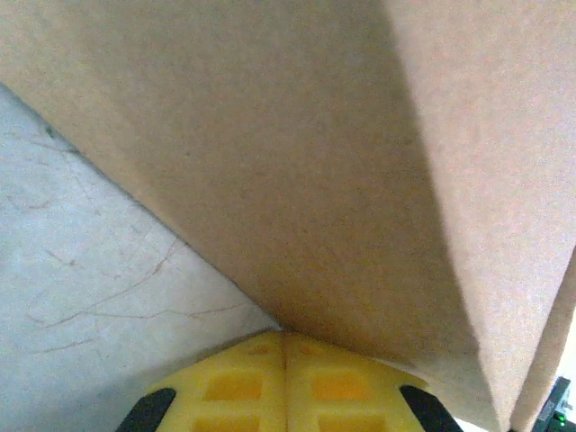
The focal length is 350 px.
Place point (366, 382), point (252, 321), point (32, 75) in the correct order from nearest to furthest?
point (32, 75)
point (366, 382)
point (252, 321)

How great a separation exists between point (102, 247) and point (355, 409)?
5.1 cm

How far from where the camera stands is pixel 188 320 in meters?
0.075

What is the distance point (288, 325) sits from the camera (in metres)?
0.088

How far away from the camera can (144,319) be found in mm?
68

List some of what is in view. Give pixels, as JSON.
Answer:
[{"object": "box", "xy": [298, 162]}]

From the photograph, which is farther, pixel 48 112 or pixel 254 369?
pixel 254 369

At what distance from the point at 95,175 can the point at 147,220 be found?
12mm

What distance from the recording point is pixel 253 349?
0.079 m

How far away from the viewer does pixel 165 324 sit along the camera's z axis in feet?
0.234

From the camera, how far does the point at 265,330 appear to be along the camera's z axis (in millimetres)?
91

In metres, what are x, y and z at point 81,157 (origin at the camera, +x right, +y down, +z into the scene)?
(-0.033, -0.010, 0.058)

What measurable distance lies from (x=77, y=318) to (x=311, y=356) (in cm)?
4.6

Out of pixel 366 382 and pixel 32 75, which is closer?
pixel 32 75

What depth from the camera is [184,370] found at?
2.75 inches

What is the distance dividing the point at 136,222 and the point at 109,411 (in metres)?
0.036

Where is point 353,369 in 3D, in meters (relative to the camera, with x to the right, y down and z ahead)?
(0.014, 0.031, 0.070)

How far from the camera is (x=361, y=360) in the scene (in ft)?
0.239
